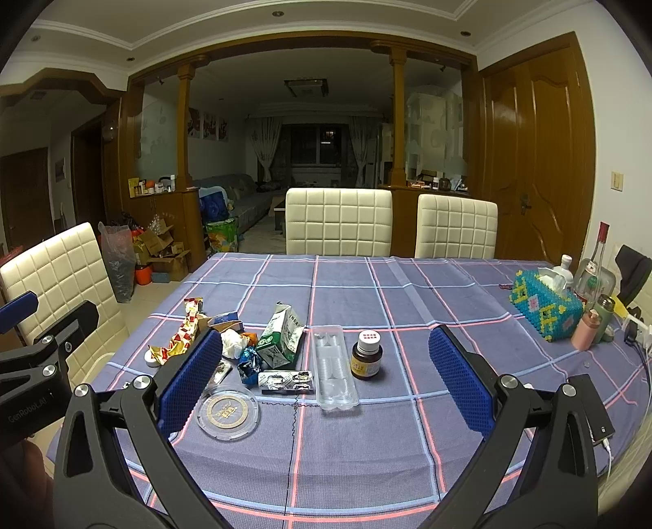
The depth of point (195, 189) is 221 centimeters.
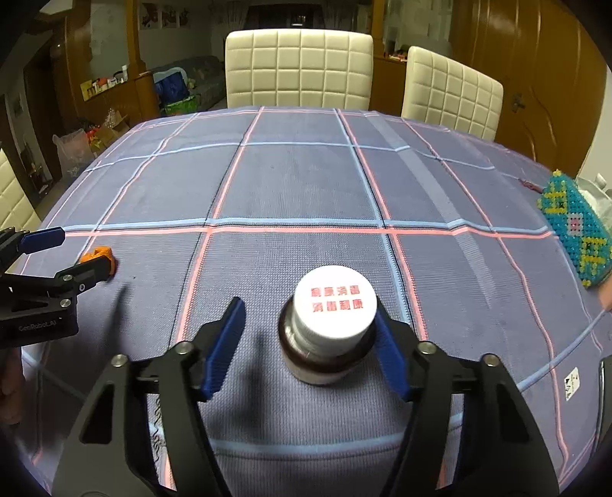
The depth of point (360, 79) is 51 centimeters.
